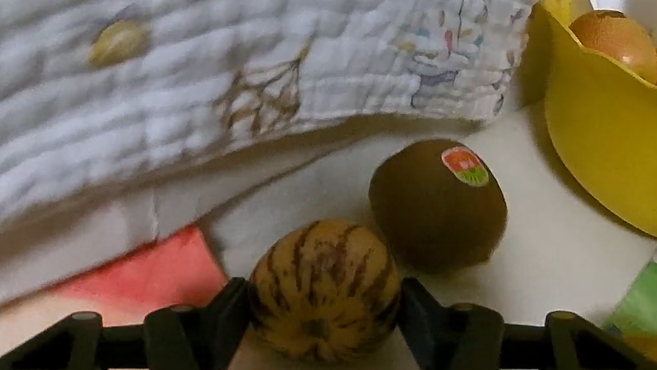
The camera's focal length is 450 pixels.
Camera's view: is leftward or rightward the way to push the brownish-yellow round fruit located at (323, 294) so it ends up touching the kiwi located at (438, 204)?

rightward

Which arrow key, right or left, moves a cursor on this image from the brownish-yellow round fruit located at (323, 294) toward the kiwi located at (438, 204)?

right

If this photo were flipped upside down, would the kiwi located at (438, 204) appear below the brownish-yellow round fruit located at (323, 294)?

yes

